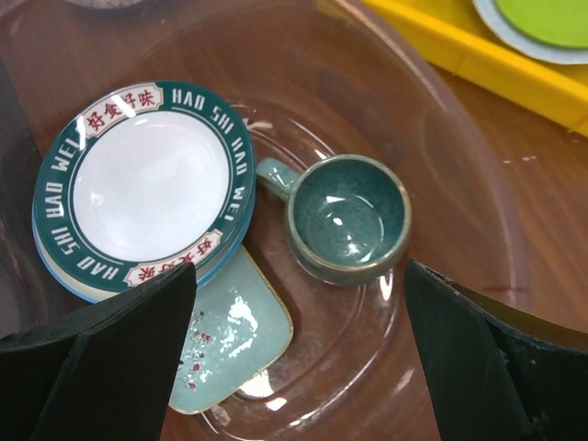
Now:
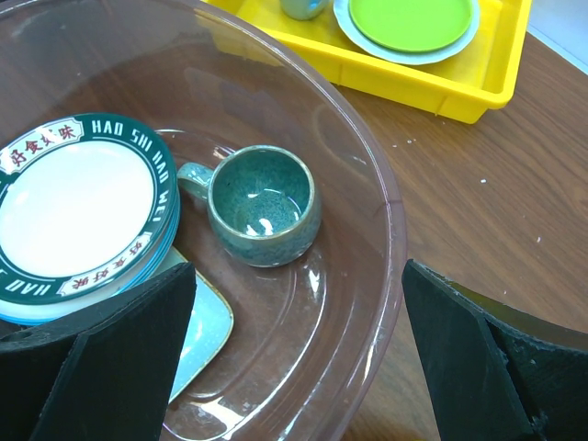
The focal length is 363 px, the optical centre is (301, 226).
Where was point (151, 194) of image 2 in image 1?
[225, 185]
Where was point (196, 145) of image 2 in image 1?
[278, 127]
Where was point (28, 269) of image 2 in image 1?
[100, 247]
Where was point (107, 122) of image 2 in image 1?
[189, 93]
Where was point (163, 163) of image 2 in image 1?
[243, 153]
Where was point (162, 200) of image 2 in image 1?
[237, 196]
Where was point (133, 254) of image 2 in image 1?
[201, 253]
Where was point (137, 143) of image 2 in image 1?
[217, 123]
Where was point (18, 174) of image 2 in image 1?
[96, 139]
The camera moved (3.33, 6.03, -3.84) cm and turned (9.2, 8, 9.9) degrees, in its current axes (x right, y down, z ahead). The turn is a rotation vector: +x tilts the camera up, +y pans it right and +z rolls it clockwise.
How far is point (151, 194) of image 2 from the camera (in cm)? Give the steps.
Same point in image 1: (225, 185)
Lens distortion: small
With the camera's turn undone = (225, 185) rotated by (-9.2, -8, -9.9) degrees = (169, 262)
Shift in y = 262 - 194 = 68 px
Pixels from centre = 262 - 226 = 36 px
Depth = (focal length * move down - pixels from centre * move ahead) / shift = (363 * 6.03 - 36 * (-3.84)) / 68 = (2188.89 - (-138.24)) / 68 = 2327.13 / 68 = 34.2 cm
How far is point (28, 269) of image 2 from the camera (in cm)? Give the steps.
Same point in image 1: (100, 247)
Lens distortion: small
With the camera's turn undone = (100, 247) rotated by (-9.2, -8, -9.9) degrees = (33, 355)
Shift in y = 355 - 269 = 86 px
Pixels from centre = 355 - 226 = 129 px
Depth = (focal length * move down - pixels from centre * move ahead) / shift = (363 * 6.03 - 129 * (-3.84)) / 86 = (2188.89 - (-495.36)) / 86 = 2684.25 / 86 = 31.2 cm
